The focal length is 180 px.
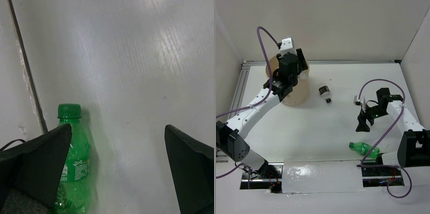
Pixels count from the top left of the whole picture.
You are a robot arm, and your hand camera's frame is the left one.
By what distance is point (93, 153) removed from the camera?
0.27 m

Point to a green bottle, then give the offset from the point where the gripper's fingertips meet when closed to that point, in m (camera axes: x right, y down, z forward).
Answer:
(72, 165), offset (-0.051, 0.053, 0.071)

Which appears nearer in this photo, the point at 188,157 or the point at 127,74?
the point at 188,157

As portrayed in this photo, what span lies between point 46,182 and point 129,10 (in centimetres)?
22.7

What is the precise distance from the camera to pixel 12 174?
0.252 ft

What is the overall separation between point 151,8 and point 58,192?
266 mm

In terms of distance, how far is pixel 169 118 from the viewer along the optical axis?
226 millimetres

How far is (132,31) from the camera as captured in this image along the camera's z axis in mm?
235

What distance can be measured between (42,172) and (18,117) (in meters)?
0.24

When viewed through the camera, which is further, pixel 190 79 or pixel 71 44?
pixel 71 44

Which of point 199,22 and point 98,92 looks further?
point 98,92

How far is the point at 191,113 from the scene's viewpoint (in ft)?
0.71

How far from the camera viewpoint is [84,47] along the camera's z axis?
26.3cm

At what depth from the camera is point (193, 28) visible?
0.21m

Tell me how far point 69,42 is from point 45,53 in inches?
1.81

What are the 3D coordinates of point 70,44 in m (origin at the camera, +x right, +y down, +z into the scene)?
(-0.055, -0.094, 0.270)

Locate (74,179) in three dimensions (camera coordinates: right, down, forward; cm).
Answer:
(-4.0, 9.1, 22.4)

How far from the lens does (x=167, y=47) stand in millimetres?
220
